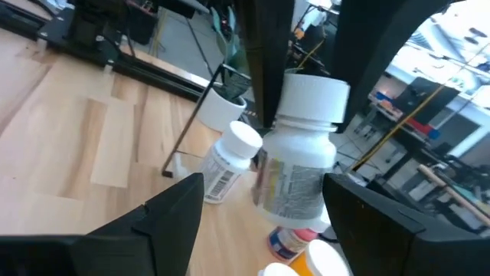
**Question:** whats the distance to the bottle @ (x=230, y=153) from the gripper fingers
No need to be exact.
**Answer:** 16 cm.

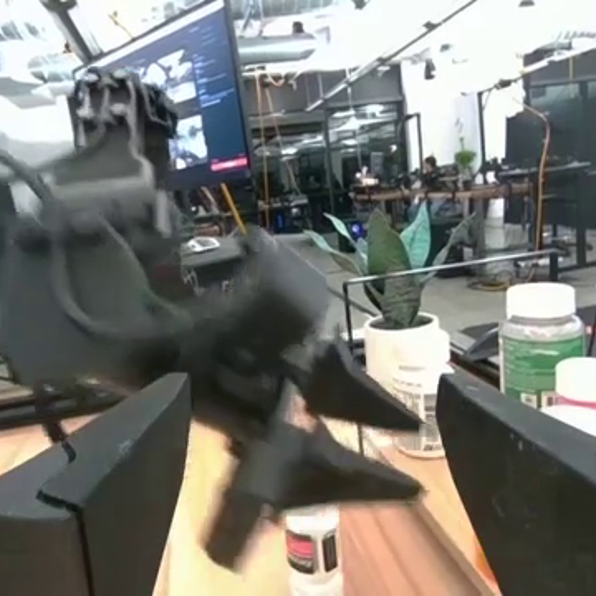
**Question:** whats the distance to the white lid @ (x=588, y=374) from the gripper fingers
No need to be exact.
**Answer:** 31 cm.

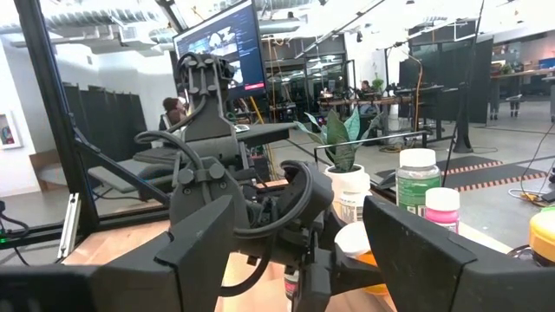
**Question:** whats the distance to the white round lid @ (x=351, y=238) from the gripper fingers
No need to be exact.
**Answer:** 21 cm.

